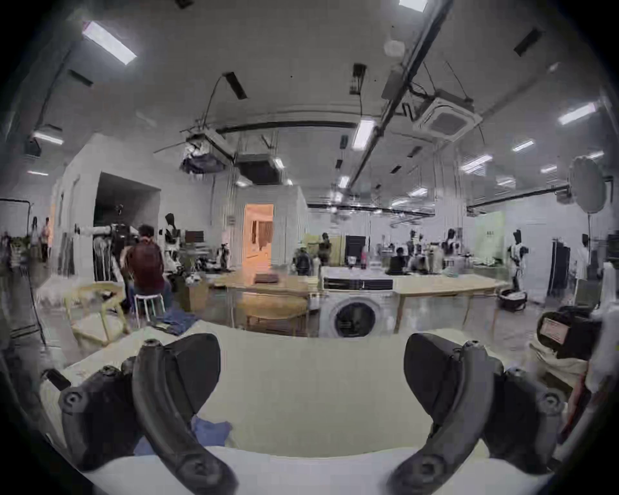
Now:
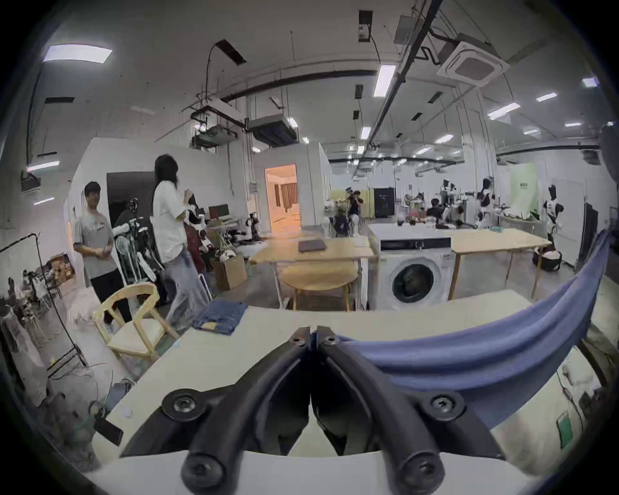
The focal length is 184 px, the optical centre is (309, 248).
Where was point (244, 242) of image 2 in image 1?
[212, 270]
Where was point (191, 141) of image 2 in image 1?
[182, 163]
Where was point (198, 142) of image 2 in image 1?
[188, 165]
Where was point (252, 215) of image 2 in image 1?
[224, 245]
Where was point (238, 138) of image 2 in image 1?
[225, 170]
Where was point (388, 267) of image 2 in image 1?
[330, 303]
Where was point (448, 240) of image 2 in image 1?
[390, 282]
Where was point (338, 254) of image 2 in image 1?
[287, 287]
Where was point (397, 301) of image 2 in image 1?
[336, 335]
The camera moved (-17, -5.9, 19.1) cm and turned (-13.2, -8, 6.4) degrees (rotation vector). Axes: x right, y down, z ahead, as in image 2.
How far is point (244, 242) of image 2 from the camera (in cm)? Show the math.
Match in image 1: (212, 270)
Lens distortion: too large to triangulate
Estimated depth: about 381.0 cm
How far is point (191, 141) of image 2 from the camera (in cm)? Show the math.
Match in image 1: (182, 163)
Lens distortion: too large to triangulate
Estimated depth: about 414.7 cm
